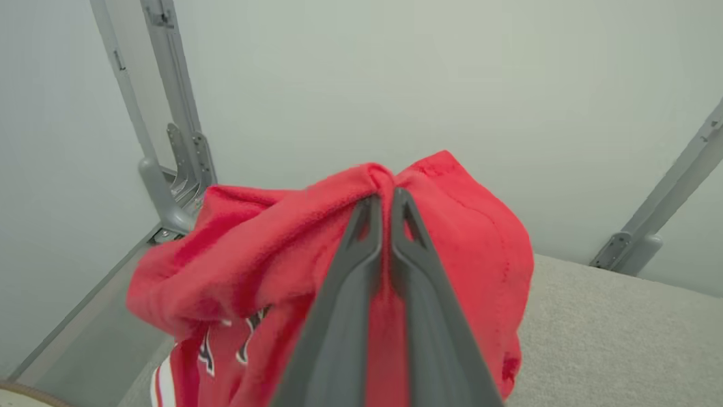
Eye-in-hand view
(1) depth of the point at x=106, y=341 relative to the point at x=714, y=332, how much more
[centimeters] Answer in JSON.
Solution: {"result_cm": 25.7}
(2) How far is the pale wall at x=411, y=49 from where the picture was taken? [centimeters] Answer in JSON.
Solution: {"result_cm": 55.6}
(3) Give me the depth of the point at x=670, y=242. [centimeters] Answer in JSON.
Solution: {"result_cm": 66.8}
